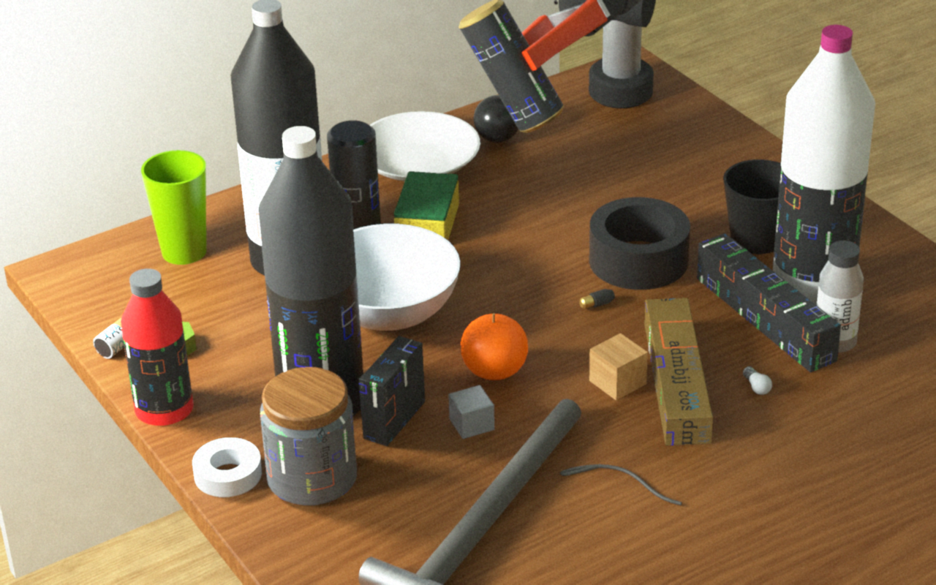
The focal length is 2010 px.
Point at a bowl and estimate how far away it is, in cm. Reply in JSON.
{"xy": [402, 275], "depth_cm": 217.1}
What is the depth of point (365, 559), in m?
1.832
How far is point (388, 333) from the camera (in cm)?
210.7
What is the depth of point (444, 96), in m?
2.721
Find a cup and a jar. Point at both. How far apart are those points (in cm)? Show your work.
Cup: at (753, 203), depth ≈ 215.6 cm
Jar: at (308, 436), depth ≈ 183.7 cm
Offset in the image plane ≈ 50.6 cm
Depth offset = 215.6 - 183.7 = 31.9 cm
Total distance = √(offset in the image plane² + depth offset²) = √(50.6² + 31.9²) = 59.8 cm
